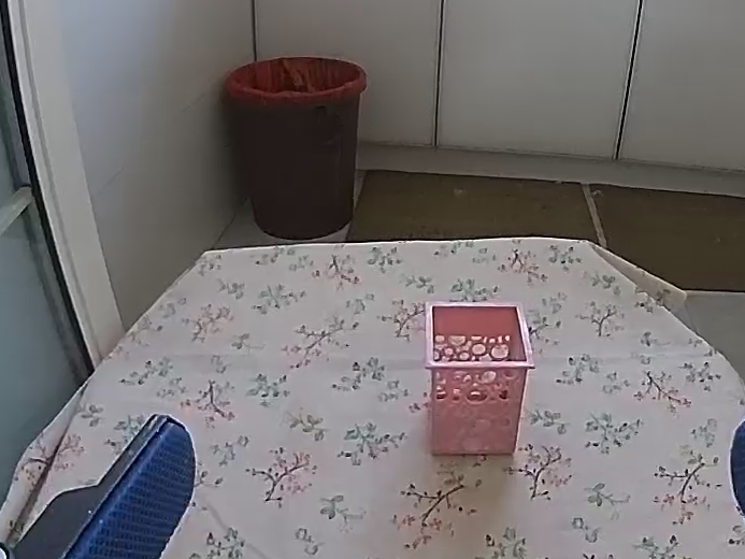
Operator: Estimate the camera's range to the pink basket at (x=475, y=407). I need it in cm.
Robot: Looks like 48.8 cm.
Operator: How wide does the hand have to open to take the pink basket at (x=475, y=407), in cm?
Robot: About 6.9 cm across.
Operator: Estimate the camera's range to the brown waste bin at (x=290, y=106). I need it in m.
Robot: It's 1.104 m away.
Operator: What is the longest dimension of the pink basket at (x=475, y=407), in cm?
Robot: Looks like 12.0 cm.
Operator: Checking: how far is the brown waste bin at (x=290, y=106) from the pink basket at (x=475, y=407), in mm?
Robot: Just about 776 mm.
